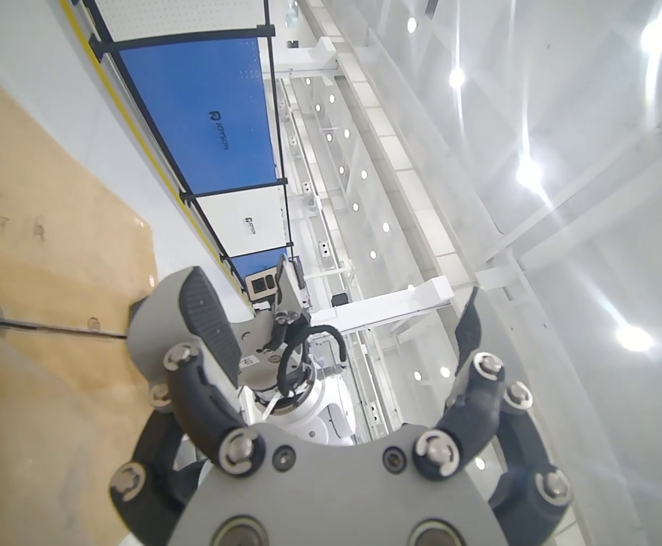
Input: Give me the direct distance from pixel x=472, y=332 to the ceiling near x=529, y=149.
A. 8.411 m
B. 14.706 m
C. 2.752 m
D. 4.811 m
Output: D
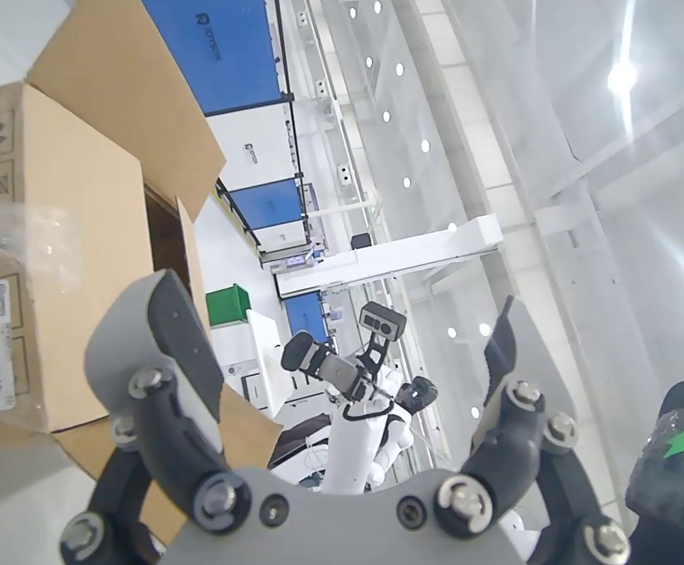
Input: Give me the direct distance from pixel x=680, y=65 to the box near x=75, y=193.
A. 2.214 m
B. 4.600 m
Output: B
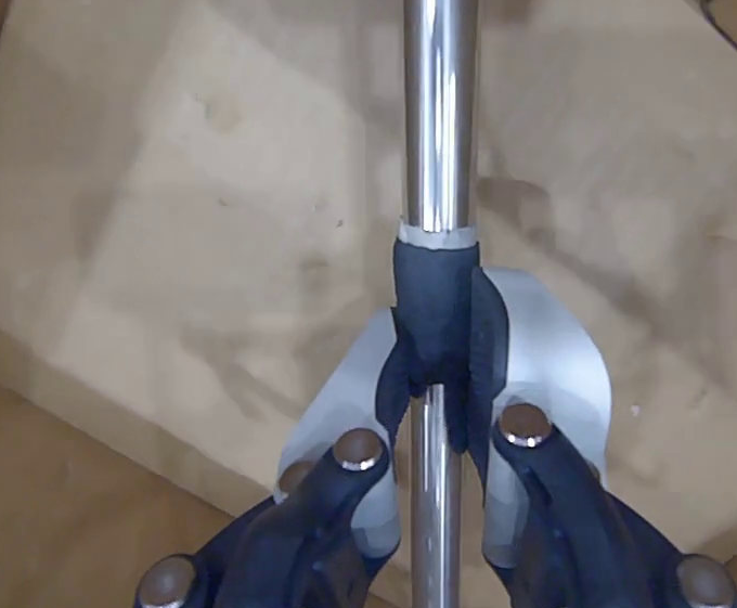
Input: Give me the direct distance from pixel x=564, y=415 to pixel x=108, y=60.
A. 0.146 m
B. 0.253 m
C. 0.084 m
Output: A
